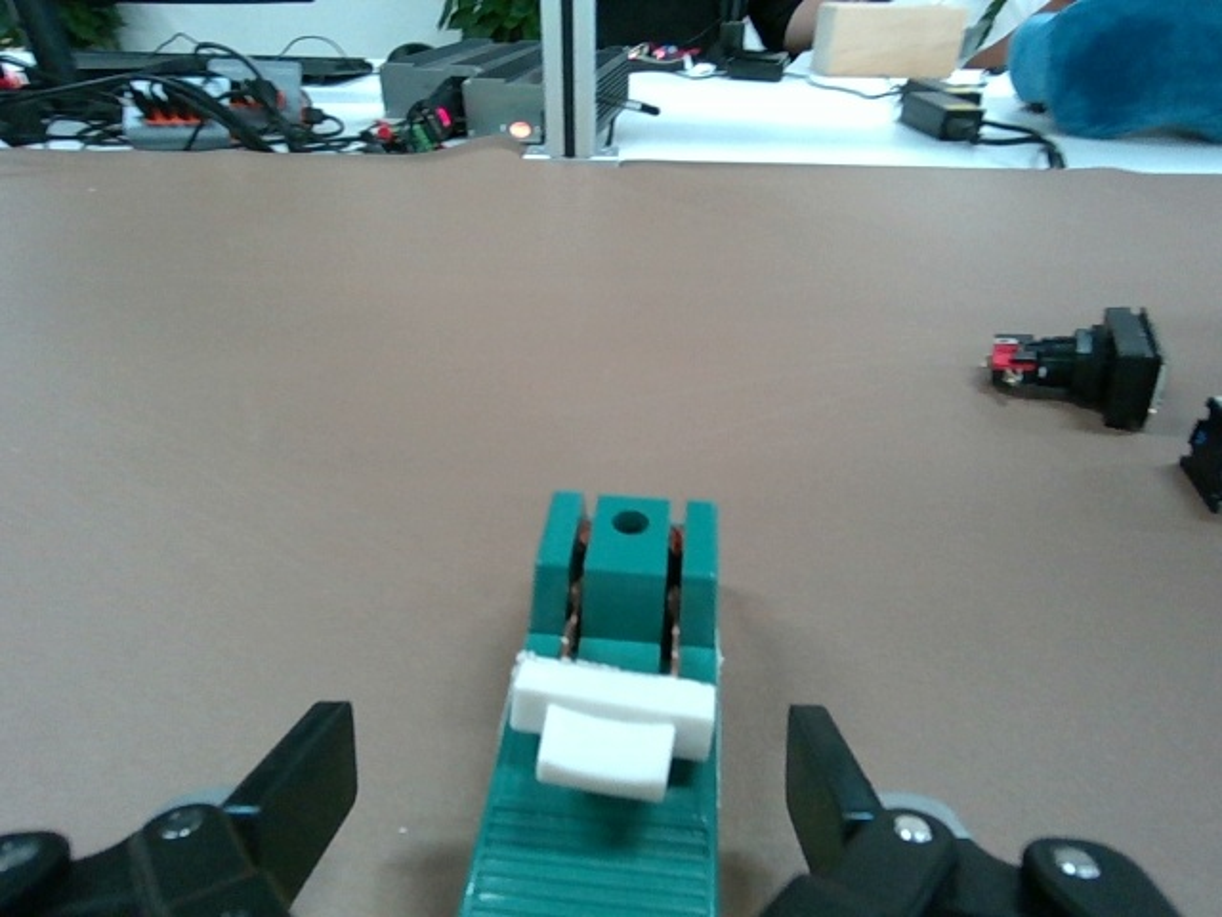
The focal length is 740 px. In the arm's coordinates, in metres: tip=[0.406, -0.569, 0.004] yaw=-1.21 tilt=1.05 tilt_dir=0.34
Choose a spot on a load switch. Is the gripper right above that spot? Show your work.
Load switch: pixel (623, 591)
Going straight down, the gripper lands at: (570, 746)
Offset right in the picture ~ 0.012 m
Offset up in the picture ~ 0.017 m
Picture right, in the arm's axes = (cos(yaw), sin(yaw)) = (cos(-1.21), sin(-1.21)) = (0.353, -0.936)
Picture up, in the arm's axes = (-sin(yaw), cos(yaw)) = (0.936, 0.353)
Move = offset right * picture right + offset up * picture up = 0.012 * (0.353, -0.936) + 0.017 * (0.936, 0.353) = (0.020, -0.005) m
New position = tip + move = (0.406, -0.569) + (0.020, -0.005) = (0.426, -0.574) m
Length of the move = sqrt(0.020**2 + (-0.005)**2) = 0.021 m
Lined up (within 0.02 m)? 0.021 >= 0.02, so no
